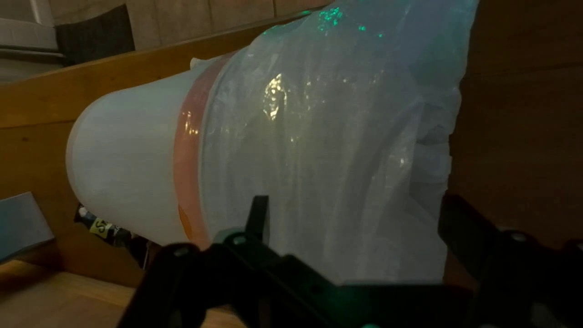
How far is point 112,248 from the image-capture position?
23.89 inches

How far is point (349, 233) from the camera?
16.7cm

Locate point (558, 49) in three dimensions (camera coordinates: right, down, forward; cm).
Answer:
(20.8, -9.1, 26.2)

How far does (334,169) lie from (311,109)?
0.112 ft

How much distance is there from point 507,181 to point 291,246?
0.228m

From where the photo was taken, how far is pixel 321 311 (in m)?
0.075

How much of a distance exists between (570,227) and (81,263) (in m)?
0.775

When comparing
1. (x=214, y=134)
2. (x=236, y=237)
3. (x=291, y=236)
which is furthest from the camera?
(x=214, y=134)

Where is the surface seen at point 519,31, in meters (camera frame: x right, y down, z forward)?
(0.183, -0.109, 0.271)

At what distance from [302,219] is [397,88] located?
8.2 cm

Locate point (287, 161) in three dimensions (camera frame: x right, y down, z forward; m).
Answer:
(-0.003, -0.002, 0.181)

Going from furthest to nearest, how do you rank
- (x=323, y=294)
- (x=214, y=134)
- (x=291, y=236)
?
1. (x=214, y=134)
2. (x=291, y=236)
3. (x=323, y=294)

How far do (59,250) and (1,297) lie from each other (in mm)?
120

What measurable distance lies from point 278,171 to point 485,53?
22.2cm

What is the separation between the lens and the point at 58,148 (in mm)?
608

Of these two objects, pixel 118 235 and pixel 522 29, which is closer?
pixel 522 29

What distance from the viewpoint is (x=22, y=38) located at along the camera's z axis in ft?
5.620

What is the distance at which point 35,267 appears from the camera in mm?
743

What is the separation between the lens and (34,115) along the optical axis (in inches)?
24.34

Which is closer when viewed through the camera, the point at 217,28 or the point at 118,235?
the point at 118,235

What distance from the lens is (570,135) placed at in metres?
0.272

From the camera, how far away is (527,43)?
27.0cm

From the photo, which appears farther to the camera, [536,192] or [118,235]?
[118,235]
